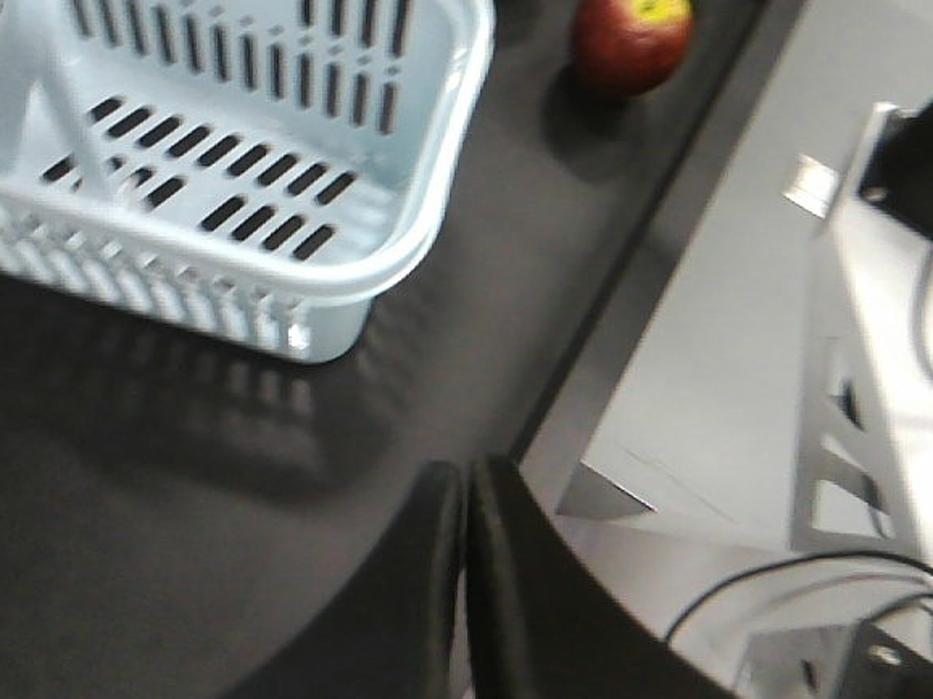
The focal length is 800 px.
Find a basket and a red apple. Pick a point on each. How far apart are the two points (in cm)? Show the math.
Basket: pixel (215, 145), depth ≈ 43.2 cm
Red apple: pixel (634, 21), depth ≈ 44.7 cm
Gap across the image ≈ 23.8 cm
Depth gap = 44.7 - 43.2 = 1.5 cm
Total distance = √(gap across the image² + depth gap²) = √(23.8² + 1.5²) = 23.8 cm
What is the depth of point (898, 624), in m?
0.414
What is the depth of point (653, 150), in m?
0.492
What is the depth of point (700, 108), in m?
0.509
